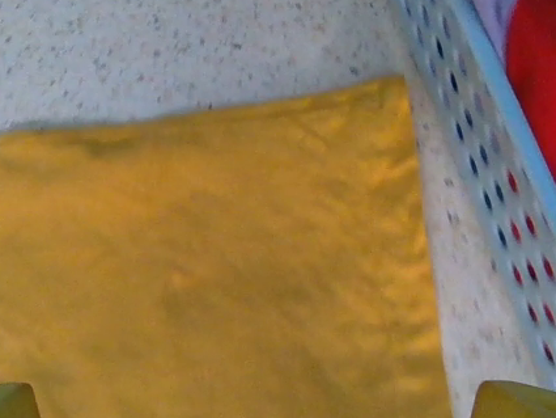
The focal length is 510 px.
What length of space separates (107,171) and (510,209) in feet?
0.57

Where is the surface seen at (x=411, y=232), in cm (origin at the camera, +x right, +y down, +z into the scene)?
(5.6, 1.0, 22.1)

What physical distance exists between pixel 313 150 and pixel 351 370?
0.315 ft

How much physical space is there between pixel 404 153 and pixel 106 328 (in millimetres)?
153

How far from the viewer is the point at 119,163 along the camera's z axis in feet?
0.79

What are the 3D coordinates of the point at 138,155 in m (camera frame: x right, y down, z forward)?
(-0.067, -0.025, 0.240)

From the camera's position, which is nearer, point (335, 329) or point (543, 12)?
point (543, 12)

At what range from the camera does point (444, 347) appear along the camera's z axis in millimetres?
212

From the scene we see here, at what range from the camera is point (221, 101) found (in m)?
0.24

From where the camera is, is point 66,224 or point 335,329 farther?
point 66,224

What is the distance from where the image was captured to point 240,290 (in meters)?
0.22

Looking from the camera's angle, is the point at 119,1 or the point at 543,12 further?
the point at 119,1

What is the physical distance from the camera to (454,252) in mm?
219

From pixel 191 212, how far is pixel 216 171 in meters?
0.02

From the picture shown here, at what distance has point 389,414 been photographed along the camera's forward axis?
0.676 ft

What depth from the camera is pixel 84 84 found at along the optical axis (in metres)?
0.25

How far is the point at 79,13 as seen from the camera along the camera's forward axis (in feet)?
0.86
